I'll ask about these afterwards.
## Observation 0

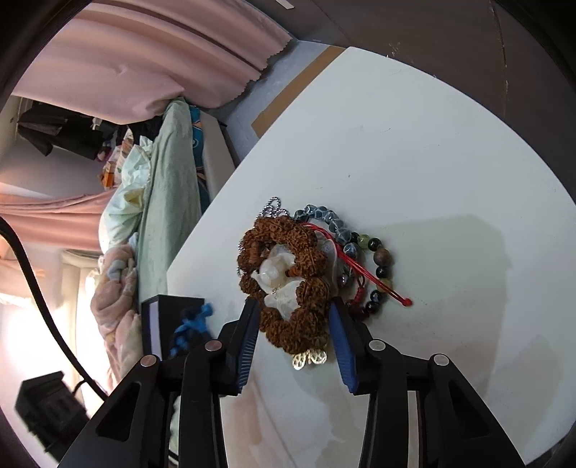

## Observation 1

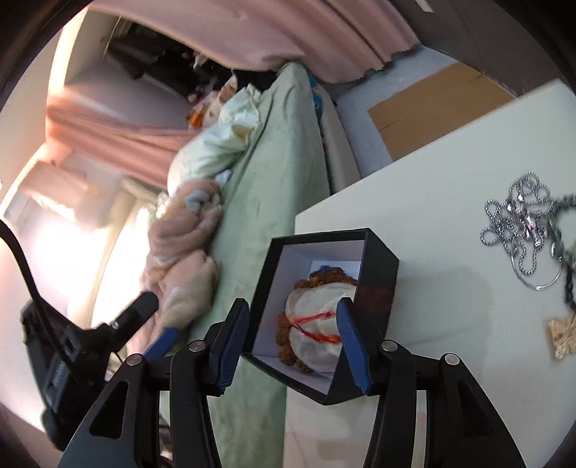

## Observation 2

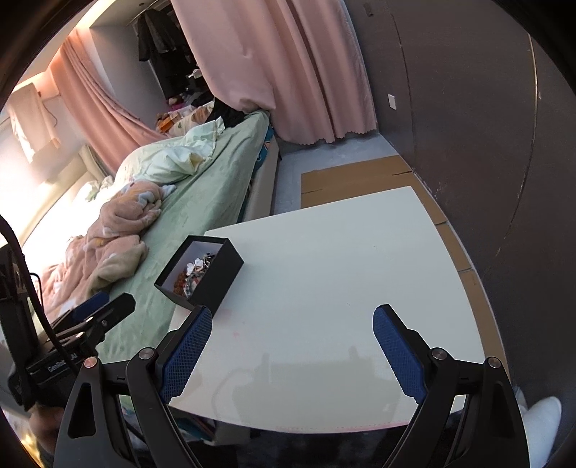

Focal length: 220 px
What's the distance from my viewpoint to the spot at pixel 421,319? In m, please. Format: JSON {"value_m": 0.21}
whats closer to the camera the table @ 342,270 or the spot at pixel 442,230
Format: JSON {"value": "table @ 342,270"}
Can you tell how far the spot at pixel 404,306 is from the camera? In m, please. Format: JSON {"value_m": 0.23}
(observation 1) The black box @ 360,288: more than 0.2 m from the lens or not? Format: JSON {"value": false}
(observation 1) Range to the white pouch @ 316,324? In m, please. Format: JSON {"value_m": 0.17}
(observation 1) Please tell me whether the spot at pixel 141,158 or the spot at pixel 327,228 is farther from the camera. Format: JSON {"value": "spot at pixel 141,158"}
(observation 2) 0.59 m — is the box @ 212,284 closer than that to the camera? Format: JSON {"value": true}
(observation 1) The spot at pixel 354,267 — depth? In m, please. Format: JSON {"value_m": 0.20}
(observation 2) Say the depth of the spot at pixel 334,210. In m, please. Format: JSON {"value_m": 0.38}
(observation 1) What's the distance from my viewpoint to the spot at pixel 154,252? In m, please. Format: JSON {"value_m": 0.44}
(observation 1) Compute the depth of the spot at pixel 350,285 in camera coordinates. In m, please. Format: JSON {"value_m": 0.17}
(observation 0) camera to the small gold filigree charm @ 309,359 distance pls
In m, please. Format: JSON {"value_m": 0.13}
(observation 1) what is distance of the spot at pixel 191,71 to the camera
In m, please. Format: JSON {"value_m": 1.46}
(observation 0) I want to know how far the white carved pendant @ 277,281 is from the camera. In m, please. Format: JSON {"value_m": 0.14}
